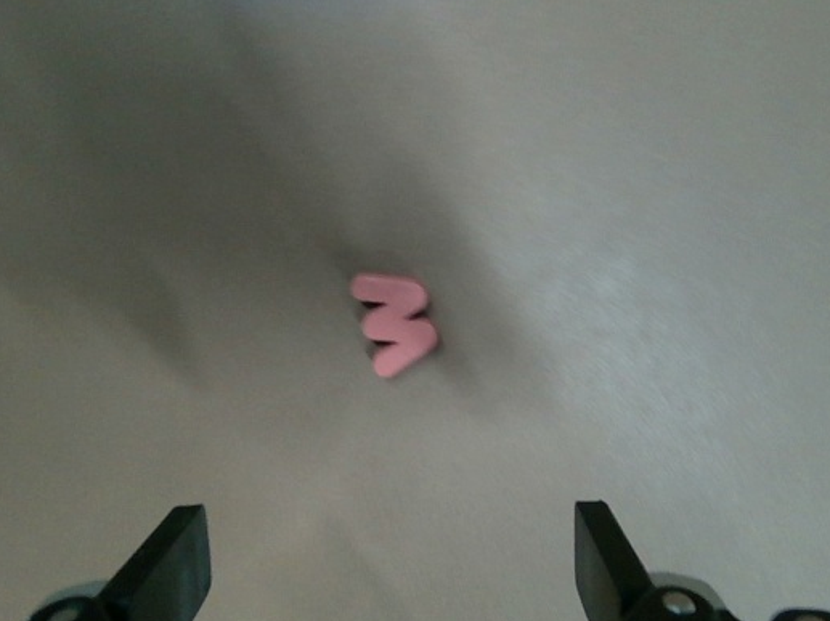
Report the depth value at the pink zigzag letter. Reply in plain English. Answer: The pink zigzag letter appears at a camera distance of 21.0 cm.
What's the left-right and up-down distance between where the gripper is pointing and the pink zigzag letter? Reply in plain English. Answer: Pointing the fingers straight at the pink zigzag letter calls for a shift of 0.1 cm to the right and 5.0 cm up.
